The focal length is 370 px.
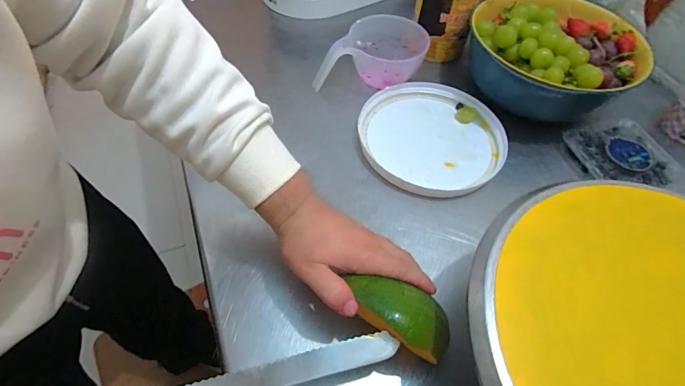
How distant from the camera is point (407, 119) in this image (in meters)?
0.569

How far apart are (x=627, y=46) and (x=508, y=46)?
0.173m

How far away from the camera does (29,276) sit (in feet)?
0.940

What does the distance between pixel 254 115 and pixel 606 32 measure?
54.2 centimetres

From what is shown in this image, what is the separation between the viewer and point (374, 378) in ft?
1.168

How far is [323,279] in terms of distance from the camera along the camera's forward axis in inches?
12.65

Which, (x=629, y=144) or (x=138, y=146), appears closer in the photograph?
(x=629, y=144)

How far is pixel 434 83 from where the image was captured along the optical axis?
58.7 centimetres

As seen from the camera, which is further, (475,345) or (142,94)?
(142,94)

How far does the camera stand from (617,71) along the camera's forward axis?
0.528 m

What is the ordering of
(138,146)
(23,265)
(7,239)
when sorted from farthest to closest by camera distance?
(138,146), (23,265), (7,239)

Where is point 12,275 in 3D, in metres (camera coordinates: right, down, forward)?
(-0.232, 0.058, 0.262)

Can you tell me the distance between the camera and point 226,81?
316mm

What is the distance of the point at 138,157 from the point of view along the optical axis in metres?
1.362

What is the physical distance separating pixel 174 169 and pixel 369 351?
1.284 m

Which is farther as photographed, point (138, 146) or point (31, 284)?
point (138, 146)

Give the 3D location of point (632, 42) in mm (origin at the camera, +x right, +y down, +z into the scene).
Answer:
(414, -215, 532)

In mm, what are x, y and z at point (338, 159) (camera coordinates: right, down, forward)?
(-5, -46, 510)

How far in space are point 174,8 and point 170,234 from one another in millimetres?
1188

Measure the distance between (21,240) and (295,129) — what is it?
1.147 feet

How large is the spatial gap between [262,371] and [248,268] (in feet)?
0.438

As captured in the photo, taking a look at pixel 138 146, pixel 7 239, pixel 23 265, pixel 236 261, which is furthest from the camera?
pixel 138 146

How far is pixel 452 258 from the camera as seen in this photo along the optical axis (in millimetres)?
433
